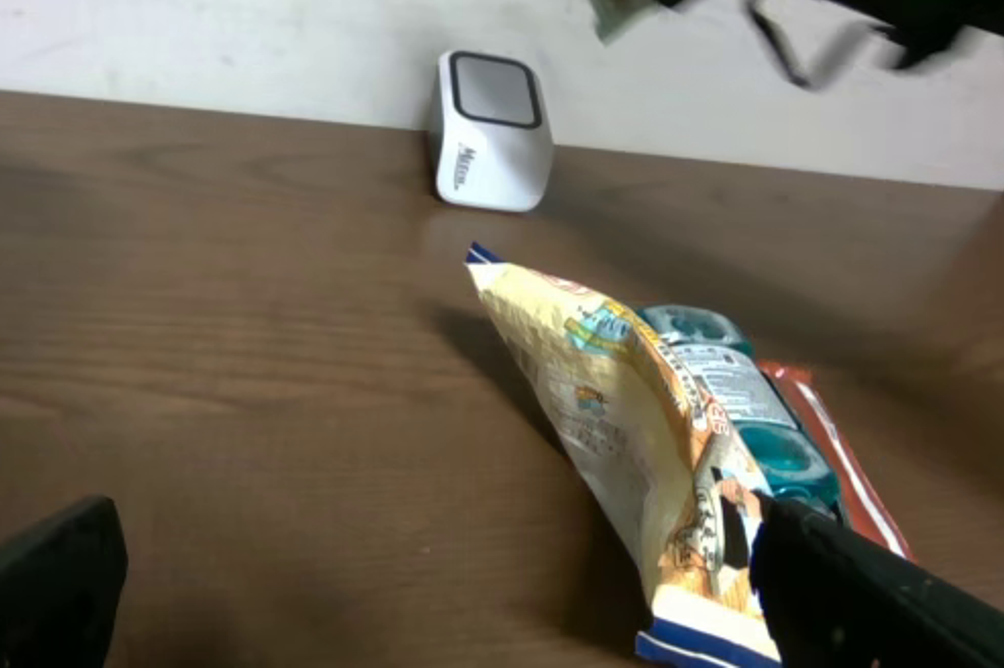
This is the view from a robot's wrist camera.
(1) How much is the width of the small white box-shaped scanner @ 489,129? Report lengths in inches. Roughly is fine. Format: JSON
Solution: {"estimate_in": 3}
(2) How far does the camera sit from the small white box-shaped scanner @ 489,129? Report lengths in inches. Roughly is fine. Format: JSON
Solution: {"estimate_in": 20}
